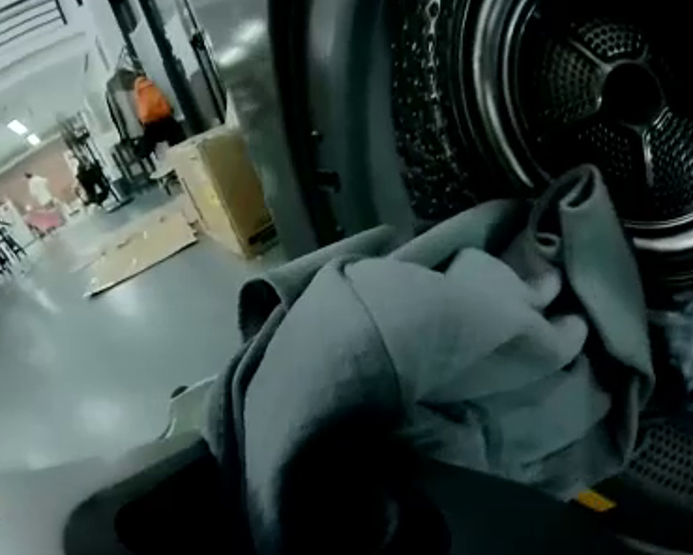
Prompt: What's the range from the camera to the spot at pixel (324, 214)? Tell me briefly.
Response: The depth is 22 centimeters.

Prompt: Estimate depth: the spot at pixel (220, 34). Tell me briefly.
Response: About 16 centimeters from the camera.

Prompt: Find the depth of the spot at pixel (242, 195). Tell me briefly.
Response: 94 centimeters.

